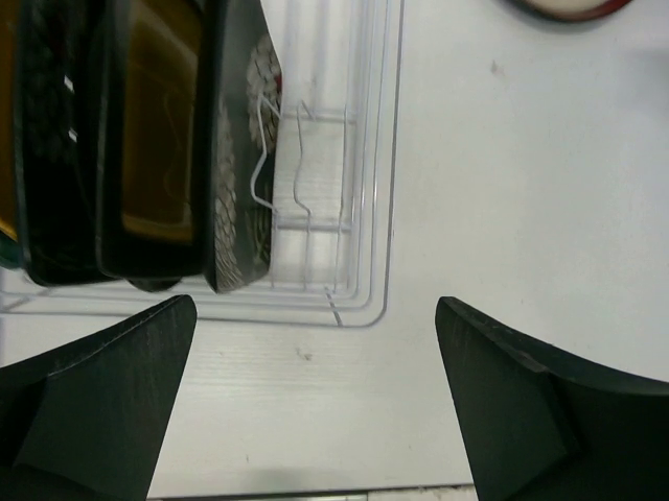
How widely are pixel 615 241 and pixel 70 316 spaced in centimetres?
56.6

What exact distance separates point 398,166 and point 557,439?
1.206 feet

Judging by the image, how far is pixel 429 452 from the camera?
1.388ft

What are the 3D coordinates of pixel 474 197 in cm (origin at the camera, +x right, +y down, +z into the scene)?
(15.0, -6.1, 42.4)

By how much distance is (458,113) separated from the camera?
1.381 feet

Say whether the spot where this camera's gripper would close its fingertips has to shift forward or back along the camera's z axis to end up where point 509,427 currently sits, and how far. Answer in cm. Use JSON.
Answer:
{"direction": "back", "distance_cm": 5.9}

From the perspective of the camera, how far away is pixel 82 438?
8.2cm

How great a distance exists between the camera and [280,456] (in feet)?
1.339

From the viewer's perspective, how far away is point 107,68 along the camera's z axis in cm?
18.2

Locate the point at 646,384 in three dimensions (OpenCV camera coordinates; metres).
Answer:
(0.055, 0.022, 0.071)

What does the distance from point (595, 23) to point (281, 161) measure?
370mm

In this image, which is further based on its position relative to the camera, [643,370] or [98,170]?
[643,370]

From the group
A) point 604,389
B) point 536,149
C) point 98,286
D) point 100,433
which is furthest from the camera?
point 536,149

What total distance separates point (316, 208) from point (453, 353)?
0.294 meters

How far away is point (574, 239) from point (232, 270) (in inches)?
14.85

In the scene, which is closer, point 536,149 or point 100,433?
point 100,433

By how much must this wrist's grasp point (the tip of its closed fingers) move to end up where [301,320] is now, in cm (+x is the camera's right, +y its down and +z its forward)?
(-2.3, 4.7, 25.9)

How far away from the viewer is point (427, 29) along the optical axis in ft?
1.366

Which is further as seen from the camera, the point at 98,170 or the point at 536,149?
the point at 536,149

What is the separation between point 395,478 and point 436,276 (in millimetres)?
214

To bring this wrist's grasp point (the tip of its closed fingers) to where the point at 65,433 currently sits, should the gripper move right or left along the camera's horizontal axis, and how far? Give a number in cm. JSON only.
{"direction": "left", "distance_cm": 4.5}

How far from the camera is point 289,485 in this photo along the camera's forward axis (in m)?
0.409

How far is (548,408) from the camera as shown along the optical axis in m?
0.074

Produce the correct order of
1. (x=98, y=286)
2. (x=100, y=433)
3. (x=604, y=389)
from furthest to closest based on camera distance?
1. (x=98, y=286)
2. (x=100, y=433)
3. (x=604, y=389)

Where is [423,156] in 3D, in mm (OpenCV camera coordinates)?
(96, -103, 418)

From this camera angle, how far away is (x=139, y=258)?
216 millimetres

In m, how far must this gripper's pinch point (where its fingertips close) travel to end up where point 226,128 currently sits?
0.114
